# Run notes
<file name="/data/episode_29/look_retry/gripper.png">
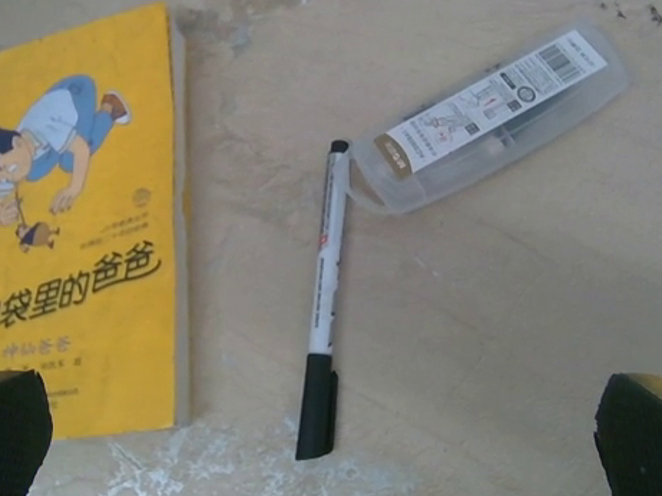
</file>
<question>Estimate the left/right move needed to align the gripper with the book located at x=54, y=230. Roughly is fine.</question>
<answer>130 millimetres to the left</answer>
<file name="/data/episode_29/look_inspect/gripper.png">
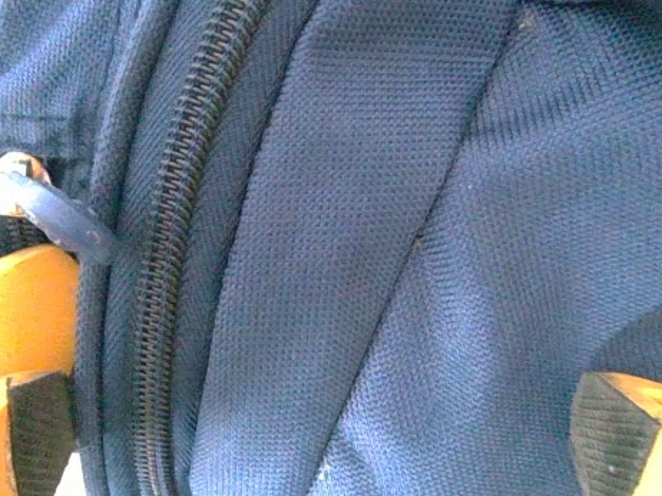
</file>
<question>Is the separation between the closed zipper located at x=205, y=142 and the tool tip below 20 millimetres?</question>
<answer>No</answer>
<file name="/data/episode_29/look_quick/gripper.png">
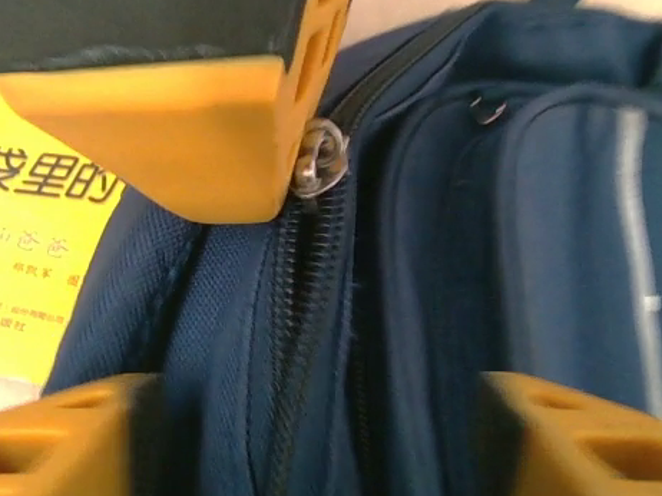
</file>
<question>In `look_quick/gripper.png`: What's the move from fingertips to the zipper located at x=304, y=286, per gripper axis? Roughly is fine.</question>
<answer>2 millimetres to the left, then 19 millimetres up, then 6 millimetres forward</answer>
